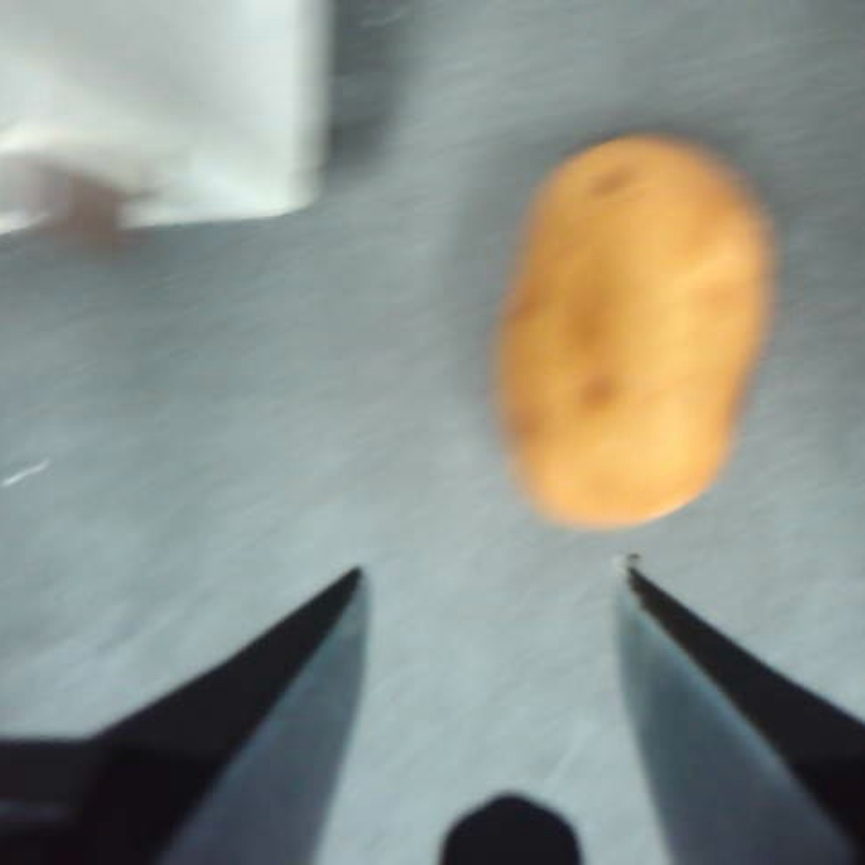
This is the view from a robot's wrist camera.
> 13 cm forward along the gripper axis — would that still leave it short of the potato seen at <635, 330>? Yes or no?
no
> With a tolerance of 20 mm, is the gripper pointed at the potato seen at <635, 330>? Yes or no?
no
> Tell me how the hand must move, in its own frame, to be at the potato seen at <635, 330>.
right: 3.1 cm, up: 2.6 cm and forward: 6.7 cm
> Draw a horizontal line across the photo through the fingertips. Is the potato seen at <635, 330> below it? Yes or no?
no
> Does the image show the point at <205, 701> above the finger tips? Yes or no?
no
